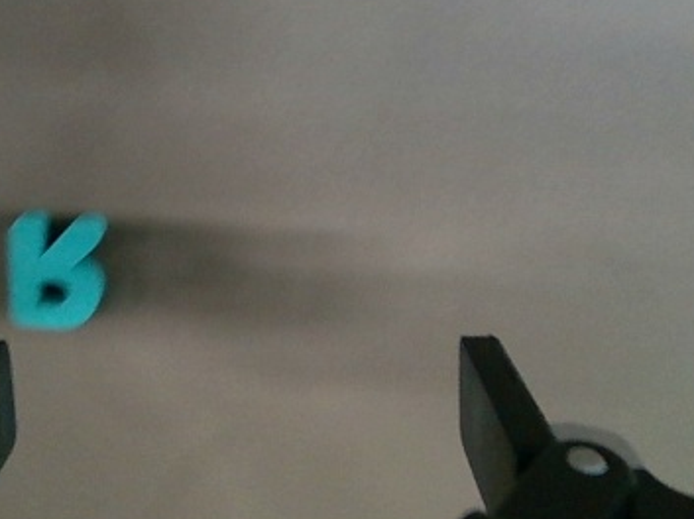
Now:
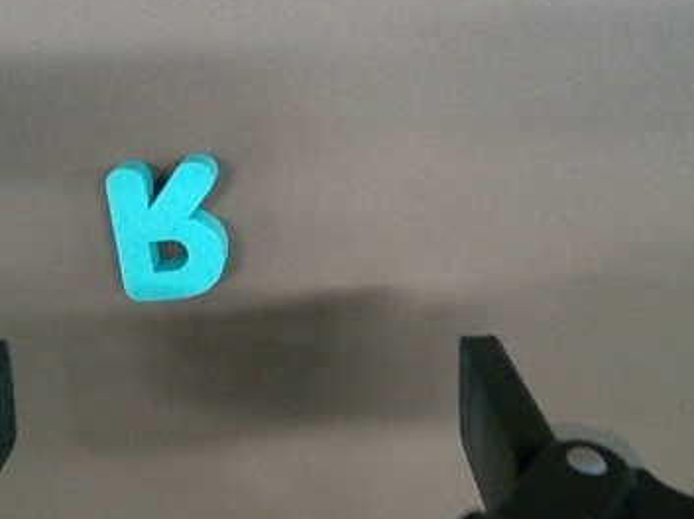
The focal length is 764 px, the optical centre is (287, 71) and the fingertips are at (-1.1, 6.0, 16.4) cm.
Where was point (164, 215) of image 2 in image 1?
[53, 261]
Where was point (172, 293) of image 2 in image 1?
[49, 324]
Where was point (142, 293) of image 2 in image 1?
[24, 323]
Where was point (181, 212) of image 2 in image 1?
[69, 259]
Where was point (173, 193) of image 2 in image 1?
[64, 244]
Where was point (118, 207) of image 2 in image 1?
[14, 253]
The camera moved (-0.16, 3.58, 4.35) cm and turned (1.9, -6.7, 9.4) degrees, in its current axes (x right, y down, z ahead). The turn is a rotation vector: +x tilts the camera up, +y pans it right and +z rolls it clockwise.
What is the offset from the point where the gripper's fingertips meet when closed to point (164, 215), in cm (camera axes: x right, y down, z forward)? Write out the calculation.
Match in image 1: (53, 261)
Lens distortion: small
Without the rotation = (53, 261) rotated by (-1.9, 6.7, -9.4) degrees = (181, 311)
Shift in y = 311 - 215 = 96 px
Pixels from centre = 311 - 71 = 240 px
Depth = (focal length * move down - pixels from centre * move ahead) / shift = (764 * 3.58 - 240 * 4.35) / 96 = (2735.12 - 1044) / 96 = 1691.12 / 96 = 17.6 cm
Right of the camera = (x - centre x) * depth / focal length = (164 - 287) * 17.6 / 764 = -2.8 cm
Down from the camera = (y - centre y) * depth / focal length = (215 - 71) * 17.6 / 764 = 3.3 cm
From the fingertips = (right, down, depth) - fingertips = (-2.8, 3.3, 17.6) - (-1.1, 6.0, 16.4) = (-1.7, -2.7, 1.2) cm
Is that point where the fingertips would close? no
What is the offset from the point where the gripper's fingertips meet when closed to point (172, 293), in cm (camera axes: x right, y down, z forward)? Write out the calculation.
Match in image 1: (49, 324)
Lens distortion: small
Without the rotation = (49, 324) rotated by (-1.9, 6.7, -9.4) degrees = (187, 373)
Shift in y = 373 - 293 = 80 px
Pixels from centre = 373 - 71 = 302 px
Depth = (focal length * move down - pixels from centre * move ahead) / shift = (764 * 3.58 - 302 * 4.35) / 80 = (2735.12 - 1313.7) / 80 = 1421.42 / 80 = 17.8 cm
Right of the camera = (x - centre x) * depth / focal length = (172 - 287) * 17.8 / 764 = -2.7 cm
Down from the camera = (y - centre y) * depth / focal length = (293 - 71) * 17.8 / 764 = 5.2 cm
From the fingertips = (right, down, depth) - fingertips = (-2.7, 5.2, 17.8) - (-1.1, 6.0, 16.4) = (-1.6, -0.8, 1.4) cm
Is that point where the fingertips would close? no
